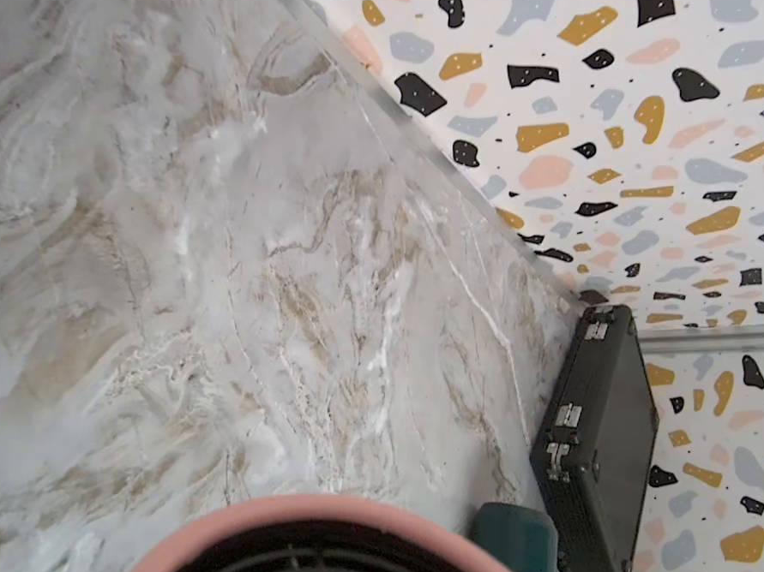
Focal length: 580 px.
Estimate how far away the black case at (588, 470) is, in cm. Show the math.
Real size ≈ 31.2 cm
Edge pixels: (571, 565), (618, 305)
Apparent size = √((618 − 571)² + (565 − 305)²) = 264 px
Depth = focal length × real size / apparent size = 580 × 31.2 / 264 = 68.5 cm
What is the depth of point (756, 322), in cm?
84.3
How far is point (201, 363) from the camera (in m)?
0.329
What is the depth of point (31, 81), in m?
0.271
